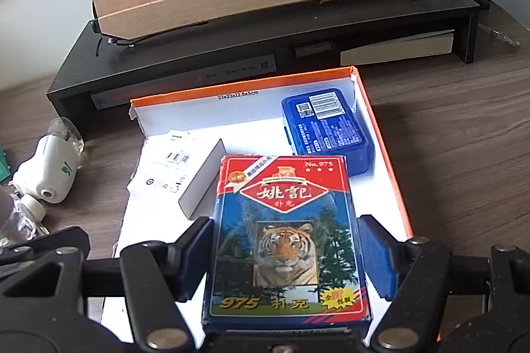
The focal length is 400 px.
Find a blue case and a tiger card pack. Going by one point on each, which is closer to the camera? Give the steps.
Blue case: at (320, 123), depth ≈ 33.8 cm
Tiger card pack: at (287, 259), depth ≈ 12.7 cm
Depths: 12.7 < 33.8
Closer: tiger card pack
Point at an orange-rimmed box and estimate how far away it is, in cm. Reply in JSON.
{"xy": [240, 113], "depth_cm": 39.6}
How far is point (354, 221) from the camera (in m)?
0.14
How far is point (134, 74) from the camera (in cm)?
38.5
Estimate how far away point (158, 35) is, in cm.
42.7
